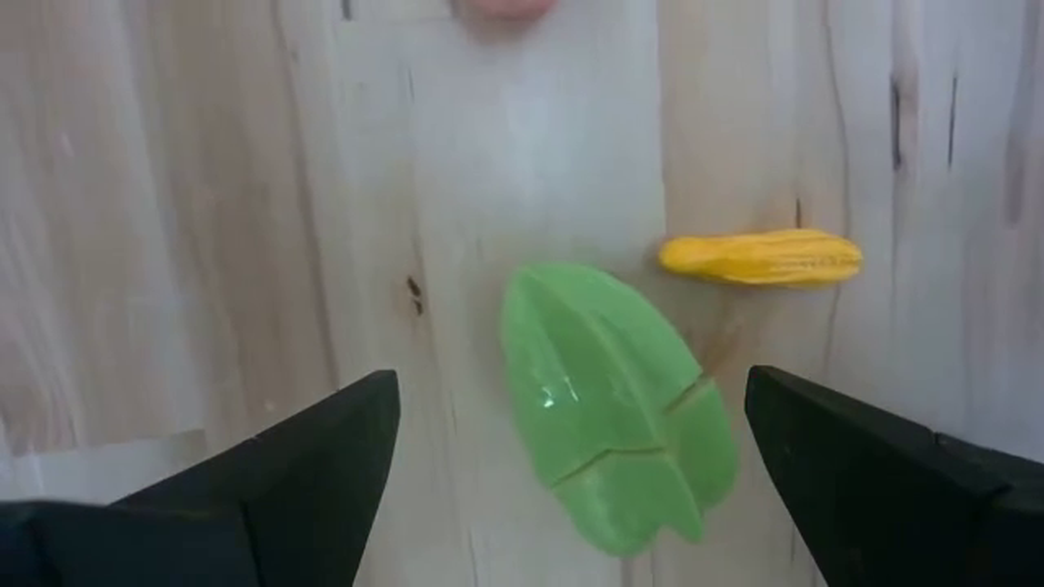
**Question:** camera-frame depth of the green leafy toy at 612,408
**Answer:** Estimated at 0.126 metres.

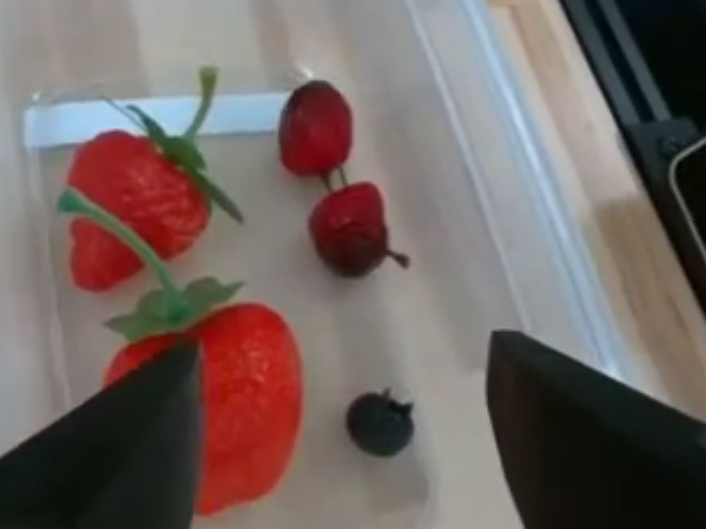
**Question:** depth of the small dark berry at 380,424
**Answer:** Estimated at 0.171 metres.

